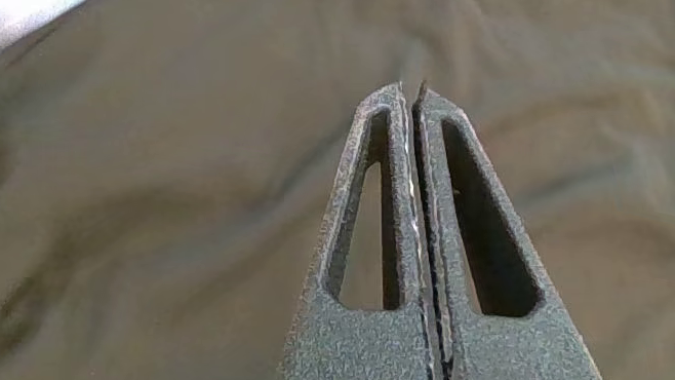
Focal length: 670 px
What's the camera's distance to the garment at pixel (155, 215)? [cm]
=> ~26.4 centimetres
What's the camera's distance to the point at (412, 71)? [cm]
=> ~29.4 centimetres
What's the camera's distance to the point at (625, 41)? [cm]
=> ~34.5 centimetres
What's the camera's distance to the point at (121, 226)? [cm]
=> ~26.1 centimetres
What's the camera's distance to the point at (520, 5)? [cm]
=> ~31.9 centimetres
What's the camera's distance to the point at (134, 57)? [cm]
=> ~26.0 centimetres
